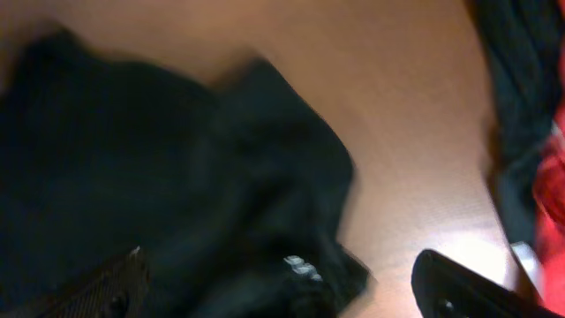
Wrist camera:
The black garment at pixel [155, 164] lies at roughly 27.3 cm from the camera.
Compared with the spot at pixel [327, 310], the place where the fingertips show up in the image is higher.
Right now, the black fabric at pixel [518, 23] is 28.0 cm from the gripper tips.
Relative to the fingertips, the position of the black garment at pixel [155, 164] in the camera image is higher.
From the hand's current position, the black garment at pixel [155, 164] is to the left.
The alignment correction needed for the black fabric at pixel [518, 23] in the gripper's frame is 19.4 cm to the right and 7.5 cm up.
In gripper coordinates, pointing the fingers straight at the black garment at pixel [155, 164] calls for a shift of 12.0 cm to the left and 4.8 cm down.
